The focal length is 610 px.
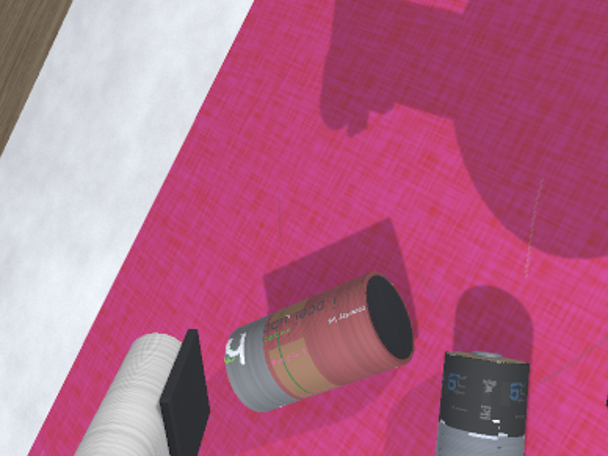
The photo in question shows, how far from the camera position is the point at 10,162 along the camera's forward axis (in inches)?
15.67

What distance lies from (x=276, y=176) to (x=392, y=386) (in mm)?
103

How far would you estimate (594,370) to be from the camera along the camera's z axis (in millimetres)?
184

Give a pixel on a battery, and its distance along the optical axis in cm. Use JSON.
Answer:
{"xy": [481, 428], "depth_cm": 17.6}

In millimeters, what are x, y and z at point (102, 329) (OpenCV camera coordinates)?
(-101, 51, 316)

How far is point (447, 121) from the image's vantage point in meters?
0.23

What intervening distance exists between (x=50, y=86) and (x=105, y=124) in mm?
67

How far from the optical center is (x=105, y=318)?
12.44 inches

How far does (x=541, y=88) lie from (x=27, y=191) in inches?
12.03

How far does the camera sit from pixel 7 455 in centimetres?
34.6

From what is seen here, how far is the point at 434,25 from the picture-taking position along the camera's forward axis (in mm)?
236

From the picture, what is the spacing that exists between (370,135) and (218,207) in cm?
8.3

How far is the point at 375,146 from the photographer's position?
0.795ft

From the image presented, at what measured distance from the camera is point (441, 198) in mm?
223

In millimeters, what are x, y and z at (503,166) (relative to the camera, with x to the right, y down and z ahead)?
(70, -21, 211)
